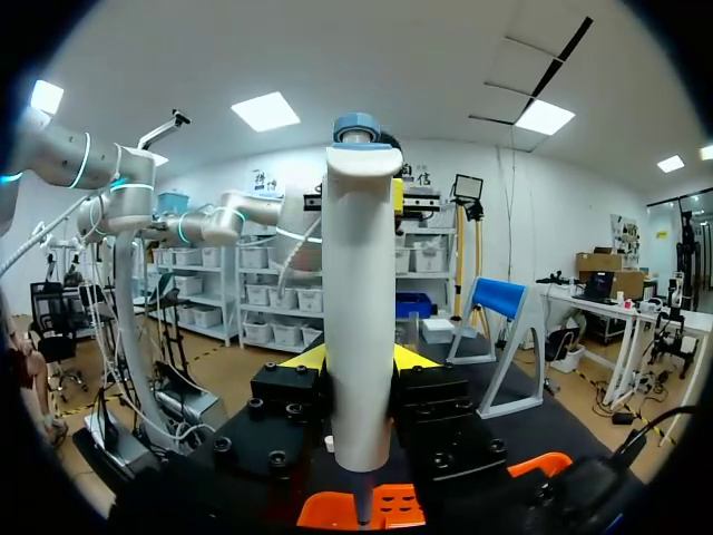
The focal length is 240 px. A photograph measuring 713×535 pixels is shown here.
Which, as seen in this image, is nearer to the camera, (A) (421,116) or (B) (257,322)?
(A) (421,116)

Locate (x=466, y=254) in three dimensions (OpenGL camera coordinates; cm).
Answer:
(121.2, 6.2, -253.0)

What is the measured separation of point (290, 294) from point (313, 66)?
2200mm

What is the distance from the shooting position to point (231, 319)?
2597mm

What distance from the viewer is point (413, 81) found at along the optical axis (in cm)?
161.9

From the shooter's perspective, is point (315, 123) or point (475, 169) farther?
point (475, 169)

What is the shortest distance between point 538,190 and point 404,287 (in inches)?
91.04

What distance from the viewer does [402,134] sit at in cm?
260.2

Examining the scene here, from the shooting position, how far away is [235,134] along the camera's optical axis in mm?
2396

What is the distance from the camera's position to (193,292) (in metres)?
2.72

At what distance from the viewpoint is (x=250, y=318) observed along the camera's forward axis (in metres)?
2.72

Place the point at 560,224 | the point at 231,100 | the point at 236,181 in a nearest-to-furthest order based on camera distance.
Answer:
the point at 231,100 → the point at 560,224 → the point at 236,181

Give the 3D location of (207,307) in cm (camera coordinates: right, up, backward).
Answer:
(-221.0, -67.7, -282.1)

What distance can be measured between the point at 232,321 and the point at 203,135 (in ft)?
8.19

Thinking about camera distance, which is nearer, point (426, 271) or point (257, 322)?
point (426, 271)

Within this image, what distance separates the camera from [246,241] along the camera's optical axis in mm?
2836

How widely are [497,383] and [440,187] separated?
2.64m

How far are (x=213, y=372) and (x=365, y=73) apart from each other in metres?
3.02

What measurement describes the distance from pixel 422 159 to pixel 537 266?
203.9cm

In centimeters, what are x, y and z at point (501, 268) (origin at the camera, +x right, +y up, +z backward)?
(171.3, -9.7, -250.2)

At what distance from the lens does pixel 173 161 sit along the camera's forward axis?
270.4 cm

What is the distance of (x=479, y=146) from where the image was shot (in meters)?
2.56

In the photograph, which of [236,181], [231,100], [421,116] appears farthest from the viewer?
[236,181]
